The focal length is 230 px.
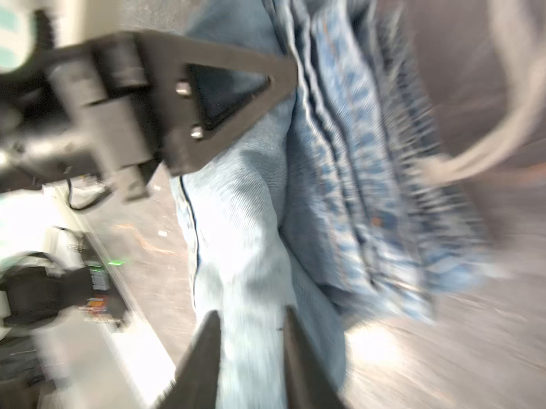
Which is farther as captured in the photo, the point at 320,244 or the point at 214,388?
the point at 320,244

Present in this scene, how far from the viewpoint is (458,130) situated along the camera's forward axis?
11.3cm

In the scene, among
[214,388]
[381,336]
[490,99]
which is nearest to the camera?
[214,388]

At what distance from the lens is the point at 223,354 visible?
0.294ft

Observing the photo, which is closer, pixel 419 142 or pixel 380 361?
pixel 419 142

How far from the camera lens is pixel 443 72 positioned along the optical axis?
0.365ft

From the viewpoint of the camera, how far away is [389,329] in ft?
0.444

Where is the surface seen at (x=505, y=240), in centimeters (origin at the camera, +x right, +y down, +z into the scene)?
(10.4, 1.5, 11.5)

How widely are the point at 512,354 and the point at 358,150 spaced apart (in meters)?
0.115

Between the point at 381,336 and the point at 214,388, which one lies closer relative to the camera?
the point at 214,388

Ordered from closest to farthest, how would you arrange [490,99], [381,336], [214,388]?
[214,388], [490,99], [381,336]

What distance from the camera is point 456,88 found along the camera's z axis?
0.364 ft

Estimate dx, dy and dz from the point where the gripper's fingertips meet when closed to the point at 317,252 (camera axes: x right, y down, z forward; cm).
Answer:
(3.4, -2.4, 4.0)

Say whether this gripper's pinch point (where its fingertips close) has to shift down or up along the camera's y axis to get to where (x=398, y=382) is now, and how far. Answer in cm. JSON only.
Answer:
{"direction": "down", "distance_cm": 4.5}

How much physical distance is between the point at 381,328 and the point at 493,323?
48 mm

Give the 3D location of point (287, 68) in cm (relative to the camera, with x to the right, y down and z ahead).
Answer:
(0.6, -6.1, 11.1)

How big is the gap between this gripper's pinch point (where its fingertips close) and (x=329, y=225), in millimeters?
66

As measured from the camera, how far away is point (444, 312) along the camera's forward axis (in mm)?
125

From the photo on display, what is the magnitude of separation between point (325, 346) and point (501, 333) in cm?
8.3

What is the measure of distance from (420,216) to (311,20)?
106 millimetres

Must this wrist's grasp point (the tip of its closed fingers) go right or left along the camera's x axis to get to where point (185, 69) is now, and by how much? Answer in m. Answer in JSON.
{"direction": "left", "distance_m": 0.025}

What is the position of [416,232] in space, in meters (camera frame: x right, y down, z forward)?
(0.069, 0.013, 0.119)

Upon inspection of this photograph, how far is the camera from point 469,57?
0.356 ft

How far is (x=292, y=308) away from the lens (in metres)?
0.093

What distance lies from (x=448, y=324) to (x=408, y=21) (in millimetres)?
138

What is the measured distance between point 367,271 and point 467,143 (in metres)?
0.071

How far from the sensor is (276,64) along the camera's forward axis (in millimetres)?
108
